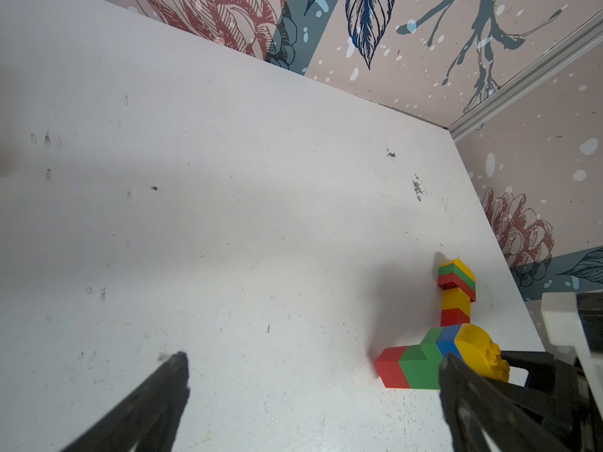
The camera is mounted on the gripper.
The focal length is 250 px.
the spot at pixel (18, 145) depth from viewpoint	24.1 cm.
the yellow half-round brick at pixel (479, 352) depth from viewpoint	23.2 cm.
the spot at pixel (163, 126) depth from viewpoint	31.6 cm.
the spot at pixel (85, 45) depth from viewpoint	30.5 cm.
